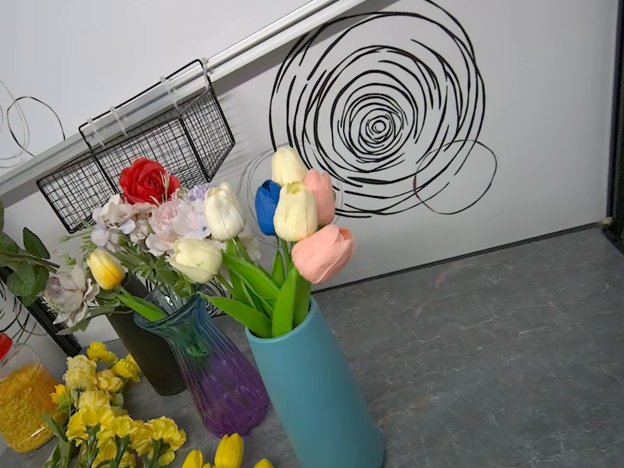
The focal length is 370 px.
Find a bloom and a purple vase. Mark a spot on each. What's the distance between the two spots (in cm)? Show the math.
Bloom: pixel (324, 250), depth ≈ 26.5 cm
Purple vase: pixel (224, 382), depth ≈ 50.3 cm
Difference across the image ≈ 17.6 cm
Depth difference = 50.3 - 26.5 = 23.8 cm
Total distance = √(difference across the image² + depth difference²) = √(17.6² + 23.8²) = 29.6 cm
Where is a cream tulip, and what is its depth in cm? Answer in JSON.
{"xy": [287, 165], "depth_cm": 32.4}
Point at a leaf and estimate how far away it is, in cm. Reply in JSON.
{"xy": [32, 244], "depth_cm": 47.7}
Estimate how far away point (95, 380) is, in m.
0.69
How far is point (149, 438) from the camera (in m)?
0.57
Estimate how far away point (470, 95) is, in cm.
54.6
